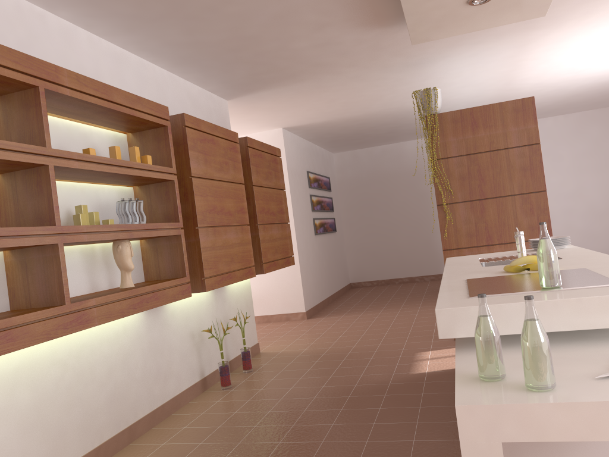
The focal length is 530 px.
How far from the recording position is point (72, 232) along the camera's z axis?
2.36m

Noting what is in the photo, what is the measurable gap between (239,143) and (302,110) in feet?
5.38

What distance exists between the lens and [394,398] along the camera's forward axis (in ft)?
10.9

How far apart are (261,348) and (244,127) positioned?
2730mm

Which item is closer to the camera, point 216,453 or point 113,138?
point 216,453

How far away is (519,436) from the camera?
1.23 meters

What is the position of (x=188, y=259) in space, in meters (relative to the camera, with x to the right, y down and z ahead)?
(-0.77, 0.20, 3.53)

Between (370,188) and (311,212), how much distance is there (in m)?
2.20

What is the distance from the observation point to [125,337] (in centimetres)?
321

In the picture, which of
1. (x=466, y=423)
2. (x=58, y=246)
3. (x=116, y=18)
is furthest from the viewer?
(x=116, y=18)

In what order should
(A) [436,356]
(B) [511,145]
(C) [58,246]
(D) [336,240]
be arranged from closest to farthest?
(C) [58,246] → (A) [436,356] → (B) [511,145] → (D) [336,240]

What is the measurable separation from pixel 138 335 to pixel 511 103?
3.48 metres

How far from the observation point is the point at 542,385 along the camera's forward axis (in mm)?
1275

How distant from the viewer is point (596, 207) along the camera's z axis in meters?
8.54

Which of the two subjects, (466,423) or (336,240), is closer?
(466,423)

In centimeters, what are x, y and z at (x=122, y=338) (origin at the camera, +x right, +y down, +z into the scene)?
(-110, 66, 318)

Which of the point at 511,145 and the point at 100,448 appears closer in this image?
the point at 100,448

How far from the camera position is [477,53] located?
469cm

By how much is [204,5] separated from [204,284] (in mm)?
1730

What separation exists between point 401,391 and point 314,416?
637 mm

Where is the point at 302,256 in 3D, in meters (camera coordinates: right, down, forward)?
(-0.03, 0.37, 6.99)

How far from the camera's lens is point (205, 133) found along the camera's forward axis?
378cm

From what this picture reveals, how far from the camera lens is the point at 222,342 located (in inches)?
160
